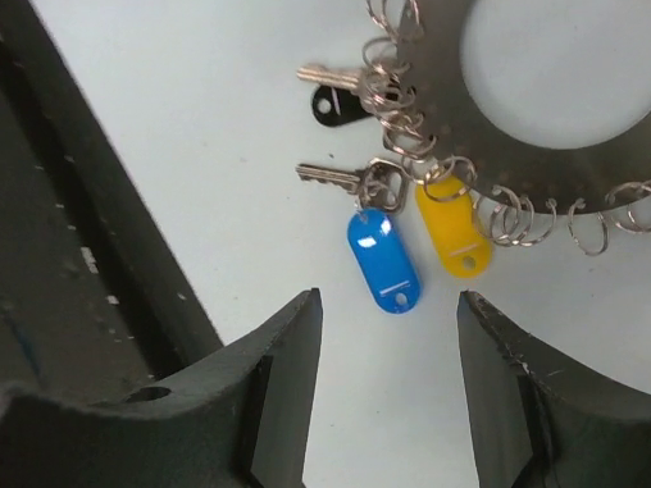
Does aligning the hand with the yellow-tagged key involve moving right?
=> yes
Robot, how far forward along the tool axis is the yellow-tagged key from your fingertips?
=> approx. 0.051 m
